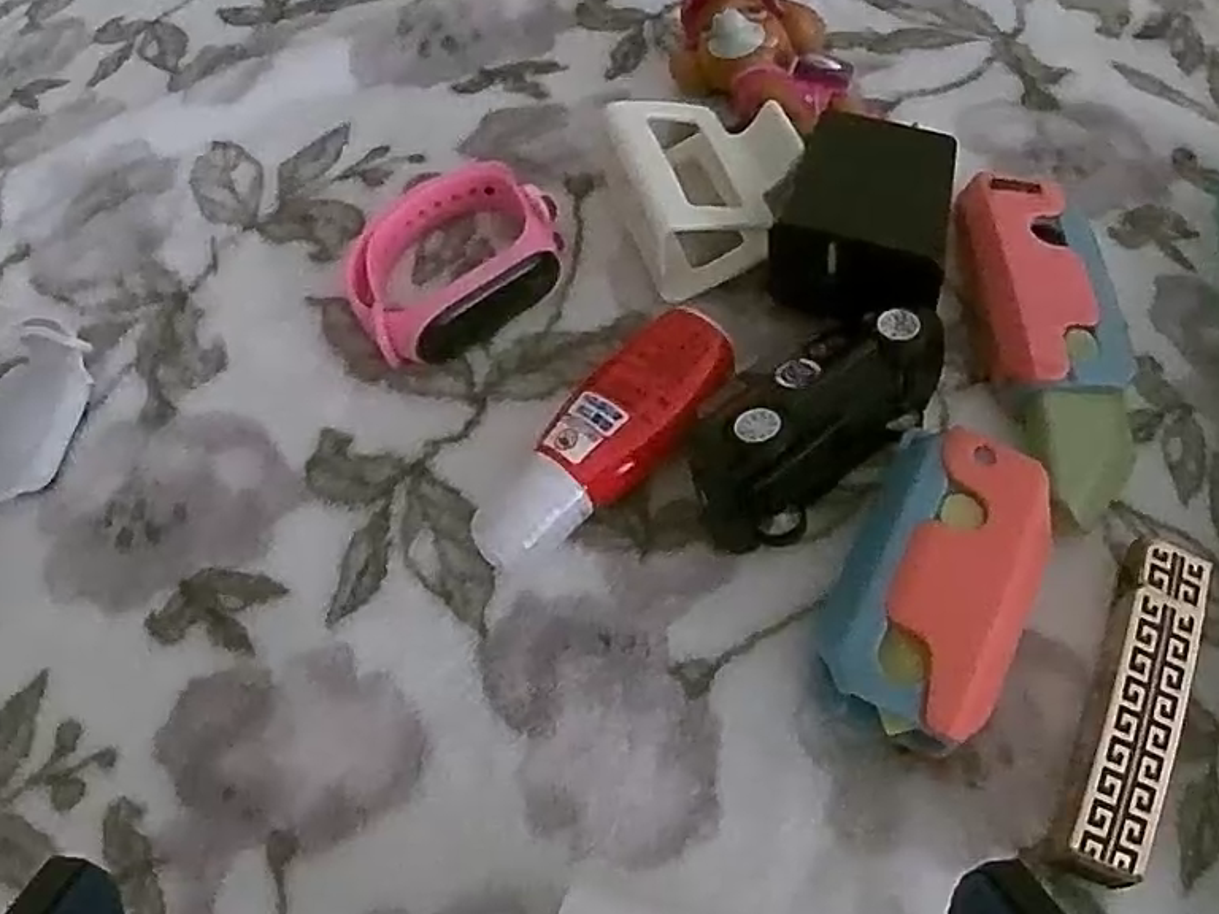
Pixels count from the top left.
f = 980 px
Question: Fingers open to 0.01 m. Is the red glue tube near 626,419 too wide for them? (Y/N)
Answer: Y

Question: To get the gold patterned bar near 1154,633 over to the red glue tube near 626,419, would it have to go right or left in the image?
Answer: left

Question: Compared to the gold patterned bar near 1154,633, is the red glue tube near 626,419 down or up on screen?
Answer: up

